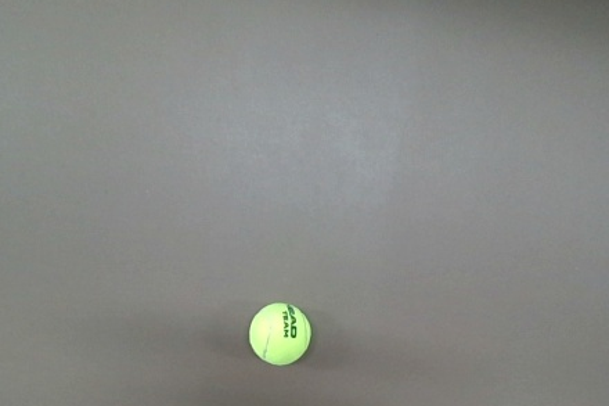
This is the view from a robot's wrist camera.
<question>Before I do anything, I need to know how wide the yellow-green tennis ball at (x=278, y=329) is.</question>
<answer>Somewhere near 0.064 m.</answer>
